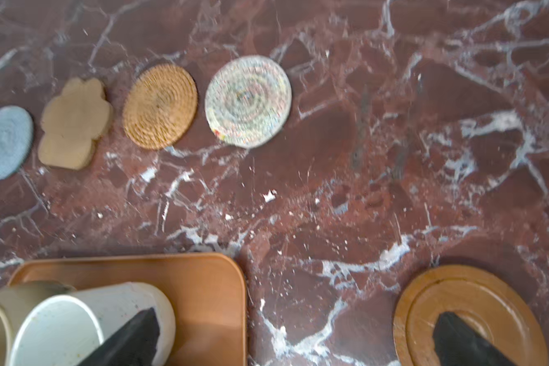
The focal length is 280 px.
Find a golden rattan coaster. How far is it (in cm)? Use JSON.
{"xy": [160, 108], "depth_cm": 35.3}
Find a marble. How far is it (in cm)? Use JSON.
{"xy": [484, 50], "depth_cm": 28.0}
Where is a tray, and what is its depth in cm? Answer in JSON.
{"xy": [201, 280], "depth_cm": 29.1}
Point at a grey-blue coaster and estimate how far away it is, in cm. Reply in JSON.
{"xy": [3, 139], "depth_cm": 40.5}
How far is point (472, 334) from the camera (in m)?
0.078
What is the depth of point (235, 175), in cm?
31.3
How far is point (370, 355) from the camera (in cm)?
24.6
